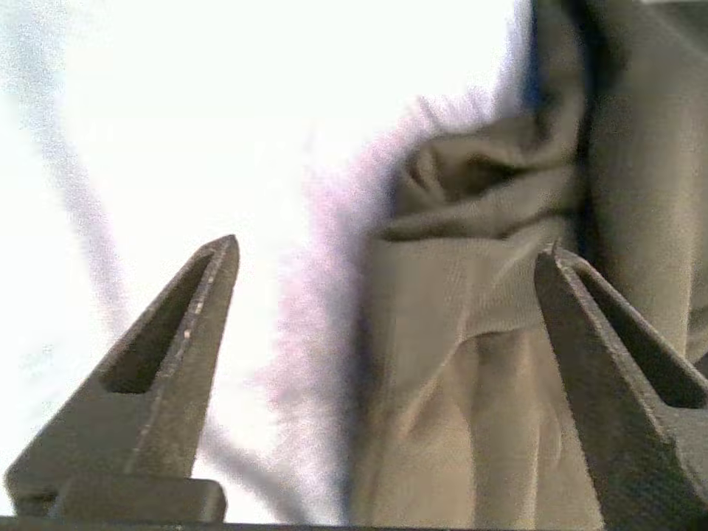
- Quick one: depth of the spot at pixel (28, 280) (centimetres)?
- 14.7 cm.
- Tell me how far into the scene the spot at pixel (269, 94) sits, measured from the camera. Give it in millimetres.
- 184 mm.
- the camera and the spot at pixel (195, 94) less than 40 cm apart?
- Yes.
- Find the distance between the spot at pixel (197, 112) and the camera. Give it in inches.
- 6.7 in.
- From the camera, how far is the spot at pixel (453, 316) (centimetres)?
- 20.1 cm.
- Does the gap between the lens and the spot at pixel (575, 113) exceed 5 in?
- Yes.
